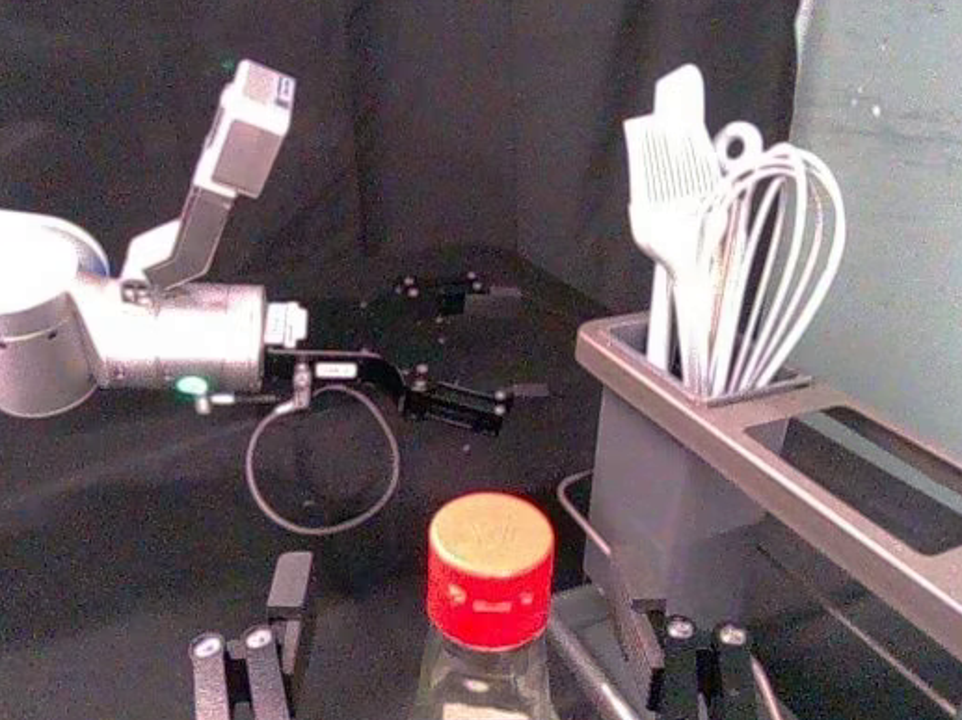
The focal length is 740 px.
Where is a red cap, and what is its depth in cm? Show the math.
Location: (490, 538)
Opposite edges: (487, 650), (493, 494)
Size in pixels = √((493 - 487)² + (650 - 494)²) = 156 px
True size ≈ 3.5 cm
Distance from the camera = focal length × true size / size in pixels = 740 × 3.5 / 156 = 16.6 cm
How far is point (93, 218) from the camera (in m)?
0.75
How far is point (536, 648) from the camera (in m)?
0.17
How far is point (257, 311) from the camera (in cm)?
37.7
